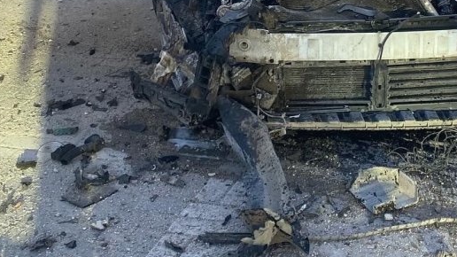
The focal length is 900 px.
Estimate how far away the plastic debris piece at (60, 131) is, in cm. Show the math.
Opposite edges: (46, 132), (78, 130)
Physical span ≈ 17.8 cm
Span in pixels = √((78 - 46)² + (132 - 130)²) = 32 px
Distance from the camera = focal length · physical span / span in pixels = 900 · 17.8 / 32 = 500.6 cm
